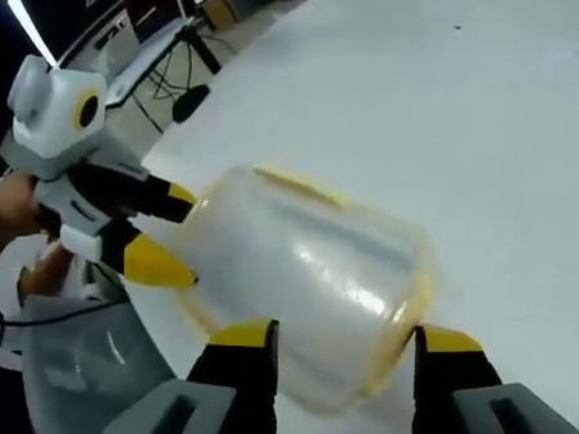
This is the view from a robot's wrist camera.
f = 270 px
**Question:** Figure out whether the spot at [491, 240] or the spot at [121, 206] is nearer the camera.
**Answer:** The spot at [491, 240]

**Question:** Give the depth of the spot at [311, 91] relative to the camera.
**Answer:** About 339 millimeters

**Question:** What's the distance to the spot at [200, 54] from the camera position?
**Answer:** About 710 millimeters

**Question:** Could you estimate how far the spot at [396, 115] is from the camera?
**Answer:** About 250 millimeters

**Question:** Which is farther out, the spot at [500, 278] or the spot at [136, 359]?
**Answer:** The spot at [136, 359]

